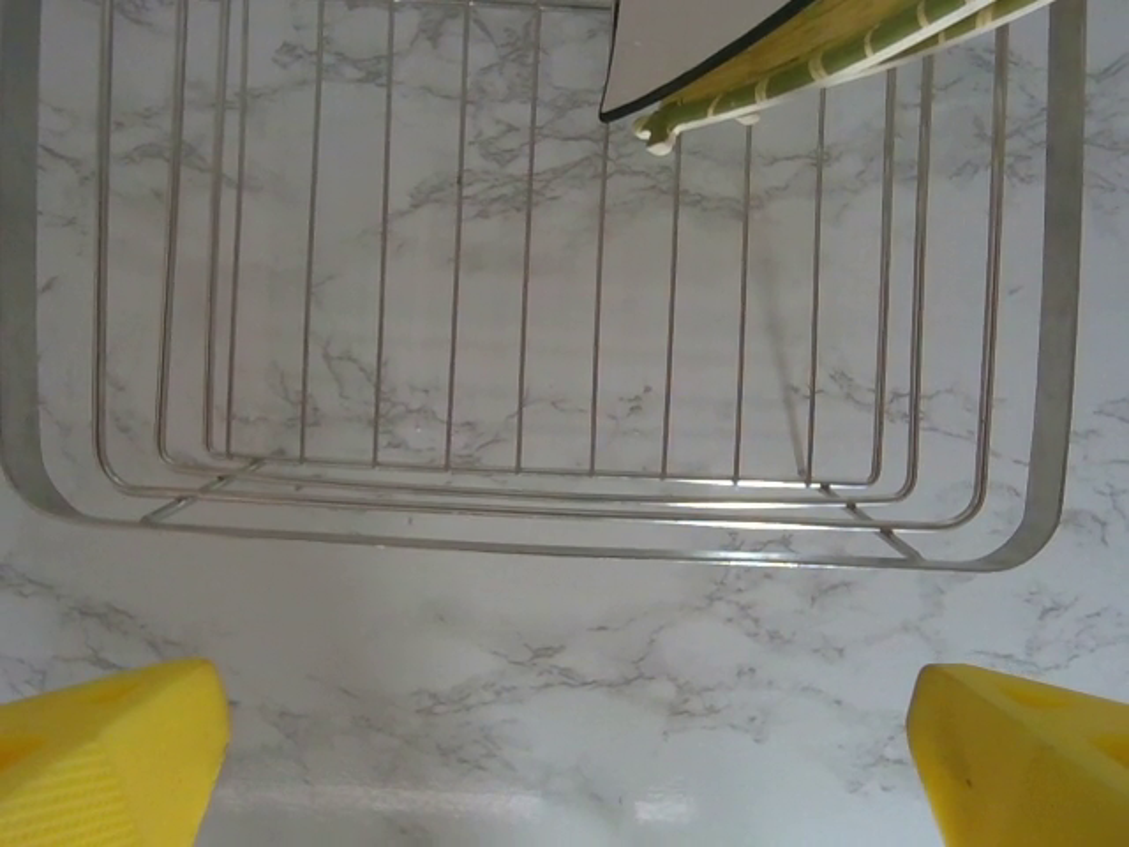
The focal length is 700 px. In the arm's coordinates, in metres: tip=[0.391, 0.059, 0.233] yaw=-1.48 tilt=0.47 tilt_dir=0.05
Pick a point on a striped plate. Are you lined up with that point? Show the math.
Striped plate: at (828, 62)
Going straight down, the gripper lands at: (562, 530)
Gap right in the image ~ 0.082 m
Gap up in the image ~ 0.155 m
Image right, in the arm's axes = (cos(yaw), sin(yaw)) = (cos(-1.48), sin(-1.48)) = (0.091, -0.996)
Image up, in the arm's axes = (-sin(yaw), cos(yaw)) = (0.996, 0.091)
Move = gap right * image right + gap up * image up = 0.082 * (0.091, -0.996) + 0.155 * (0.996, 0.091) = (0.162, -0.068) m
Goal = tip + move = (0.391, 0.059) + (0.162, -0.068) = (0.553, -0.009) m
Distance to move = sqrt(0.162**2 + (-0.068)**2) = 0.176 m
Lined up (within 0.02 m)? 0.176 >= 0.02, so no
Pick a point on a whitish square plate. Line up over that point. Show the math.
Whitish square plate: at (688, 53)
Going straight down, the gripper lands at: (562, 530)
Gap right in the image ~ 0.044 m
Gap up in the image ~ 0.171 m
Image right, in the arm's axes = (cos(yaw), sin(yaw)) = (cos(-1.48), sin(-1.48)) = (0.091, -0.996)
Image up, in the arm's axes = (-sin(yaw), cos(yaw)) = (0.996, 0.091)
Move = gap right * image right + gap up * image up = 0.044 * (0.091, -0.996) + 0.171 * (0.996, 0.091) = (0.174, -0.028) m
Goal = tip + move = (0.391, 0.059) + (0.174, -0.028) = (0.565, 0.031) m
Distance to move = sqrt(0.174**2 + (-0.028)**2) = 0.176 m
Already lined up (within 0.02 m)? 0.176 >= 0.02, so no
